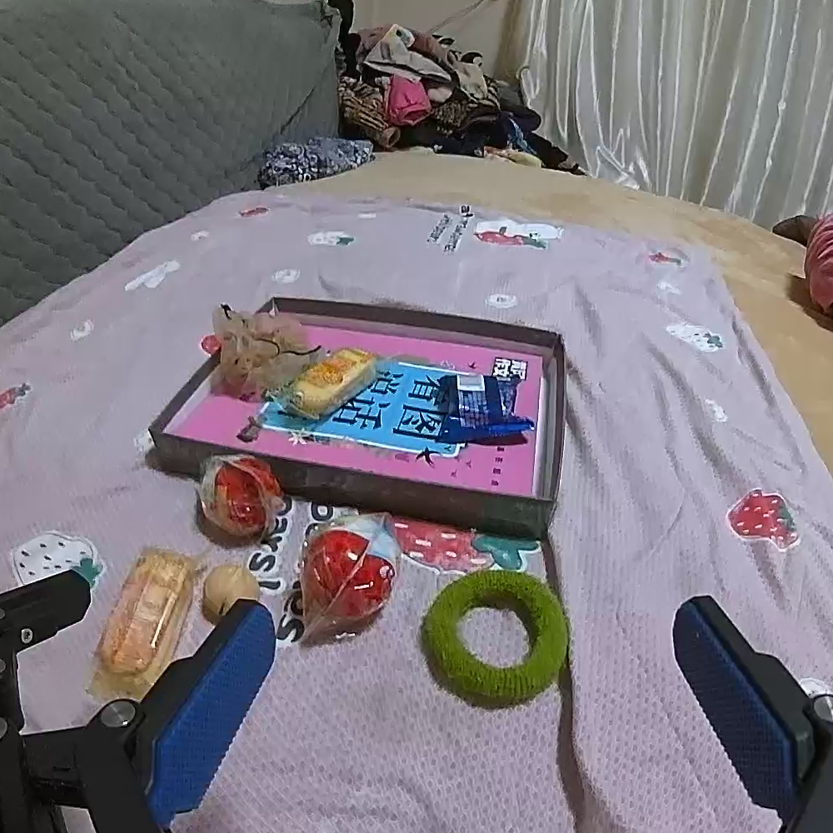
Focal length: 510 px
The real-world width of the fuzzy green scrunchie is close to 7 cm.
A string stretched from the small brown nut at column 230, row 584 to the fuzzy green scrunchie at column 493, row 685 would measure 15 cm.
